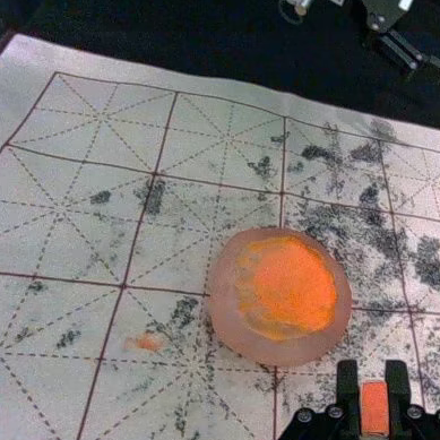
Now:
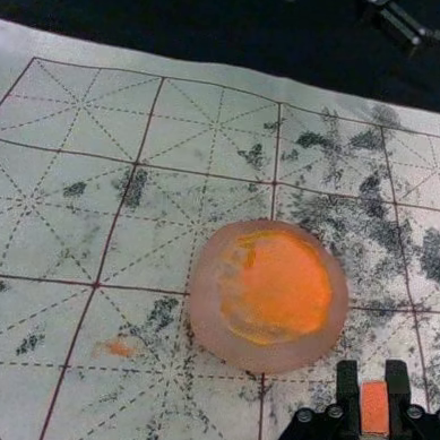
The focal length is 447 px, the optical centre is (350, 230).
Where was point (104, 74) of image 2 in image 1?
[122, 88]
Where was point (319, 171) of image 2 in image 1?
[322, 182]
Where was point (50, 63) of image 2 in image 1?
[71, 78]
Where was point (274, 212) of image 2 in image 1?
[282, 220]
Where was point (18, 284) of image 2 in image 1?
[54, 285]
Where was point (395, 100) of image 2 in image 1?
[391, 115]
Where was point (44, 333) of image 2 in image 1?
[80, 329]
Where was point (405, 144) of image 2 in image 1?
[401, 157]
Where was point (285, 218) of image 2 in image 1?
[292, 226]
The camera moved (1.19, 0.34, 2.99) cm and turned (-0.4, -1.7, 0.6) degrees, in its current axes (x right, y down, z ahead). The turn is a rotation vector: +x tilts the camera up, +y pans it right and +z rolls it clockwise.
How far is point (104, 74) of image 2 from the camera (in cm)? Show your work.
In image 1: (122, 88)
Lens distortion: small
Without the rotation = (122, 88) rotated by (0.4, 1.7, -0.6) degrees = (137, 89)
Disparity in x = 137 - 104 = 33 px
Pixels from centre = 137 - 350 = -213 px
Depth = (focal length * move right - pixels from centre * move ahead) / disparity = (447 * 1.19 - (-213) * 2.99) / 33 = (531.93 - (-636.87)) / 33 = 1168.8 / 33 = 35.4 cm
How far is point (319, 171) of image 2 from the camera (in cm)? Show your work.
In image 1: (322, 182)
Lens distortion: small
Without the rotation = (322, 182) rotated by (0.4, 1.7, -0.6) degrees = (335, 179)
Disparity in x = 335 - 319 = 16 px
Pixels from centre = 335 - 350 = -15 px
Depth = (focal length * move right - pixels from centre * move ahead) / disparity = (447 * 1.19 - (-15) * 2.99) / 16 = (531.93 - (-44.85)) / 16 = 576.78 / 16 = 36.0 cm
